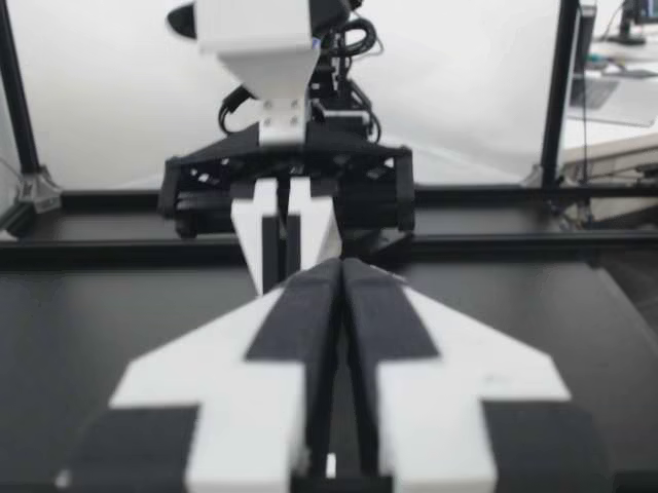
Input: camera distance: point column 625, row 120 less than point column 111, row 82? (Y/N)
Output: N
Input: Can you tell if point column 140, row 233 is more than 0.4 meters away from the camera? (Y/N)
Output: Y
Input: how far between point column 140, row 233 and point column 137, row 194
Output: Around 0.104 meters, point to point.
Input: How far off is point column 507, row 100 from whoever took this picture?
Output: 0.926 meters or so.
Input: Point column 70, row 78 — depth?
Output: Somewhere near 0.888 meters.
Input: Estimate how far from the lens point column 543, row 231 is.
Output: Around 0.819 meters.
